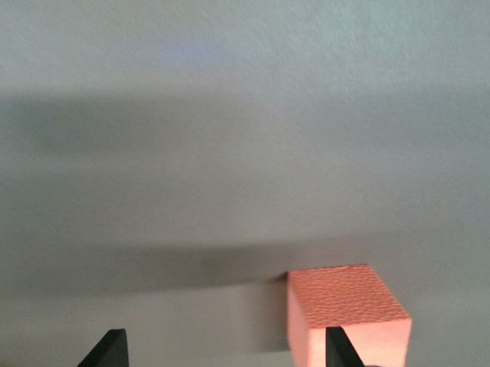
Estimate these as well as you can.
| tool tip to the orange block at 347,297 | 84 mm |
